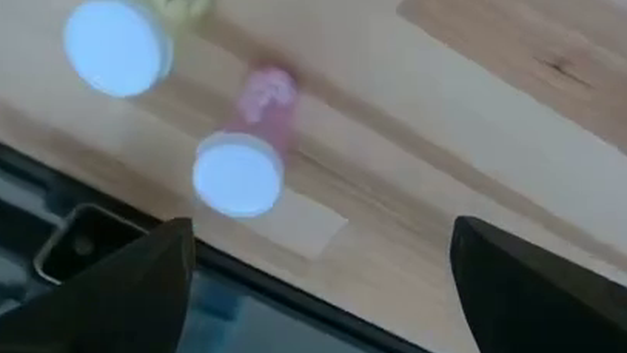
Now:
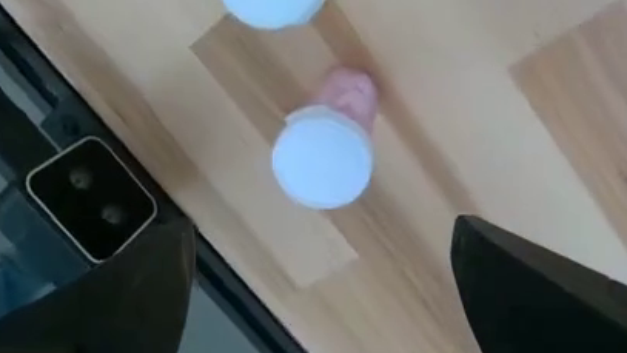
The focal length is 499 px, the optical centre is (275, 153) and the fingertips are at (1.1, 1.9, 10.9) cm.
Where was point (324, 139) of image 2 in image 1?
[227, 164]
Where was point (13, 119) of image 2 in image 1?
[11, 217]
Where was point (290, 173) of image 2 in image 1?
[216, 196]
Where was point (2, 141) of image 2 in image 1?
[9, 240]
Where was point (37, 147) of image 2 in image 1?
[40, 232]
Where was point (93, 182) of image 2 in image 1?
[94, 245]
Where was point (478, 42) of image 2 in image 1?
[358, 0]
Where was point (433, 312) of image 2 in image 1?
[429, 238]
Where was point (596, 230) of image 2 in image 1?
[551, 121]
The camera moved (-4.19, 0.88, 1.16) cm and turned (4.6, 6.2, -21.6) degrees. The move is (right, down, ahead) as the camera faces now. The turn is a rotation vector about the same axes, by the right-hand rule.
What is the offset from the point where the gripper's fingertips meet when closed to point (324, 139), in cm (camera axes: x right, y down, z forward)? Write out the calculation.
In image 1: (227, 164)
Lens distortion: small
Without the rotation = (227, 164) rotated by (-4.6, -6.2, 21.6) degrees = (164, 175)
Disparity in x = 164 − 324 = -160 px
Pixels from centre = 164 − 275 = -111 px
Depth = (focal length × move right − pixels from centre × move ahead) ÷ disparity = (499 × (-4.19) − (-111) × 1.16) ÷ (-160) = (-2090.81 − (-128.76)) ÷ (-160) = -1962.05 ÷ (-160) = 12.3 cm
Right of the camera = (x − centre x) × depth ÷ focal length = (324 − 275) × 12.3 ÷ 499 = 1.2 cm
Down from the camera = (y − centre y) × depth ÷ focal length = (139 − 153) × 12.3 ÷ 499 = -0.3 cm
Offset = (right, down, depth) − fingertips = (1.2, -0.3, 12.3) − (1.1, 1.9, 10.9) = (0.1, -2.2, 1.4) cm
Between the fingers? no
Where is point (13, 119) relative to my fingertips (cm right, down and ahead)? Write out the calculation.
In image 1: (11, 217)
Lens distortion: small
Without the rotation = (11, 217) rotated by (-4.6, -6.2, 21.6) degrees = (-77, 143)
Disparity in x = -77 − 13 = -90 px
Pixels from centre = -77 − 275 = -352 px
Depth = (focal length × move right − pixels from centre × move ahead) ÷ disparity = (499 × (-4.19) − (-352) × 1.16) ÷ (-90) = (-2090.81 − (-408.32)) ÷ (-90) = -1682.49 ÷ (-90) = 18.7 cm
Right of the camera = (x − centre x) × depth ÷ focal length = (13 − 275) × 18.7 ÷ 499 = -9.8 cm
Down from the camera = (y − centre y) × depth ÷ focal length = (119 − 153) × 18.7 ÷ 499 = -1.3 cm
Offset = (right, down, depth) − fingertips = (-9.8, -1.3, 18.7) − (1.1, 1.9, 10.9) = (-10.9, -3.2, 7.8) cm
Between the fingers? no
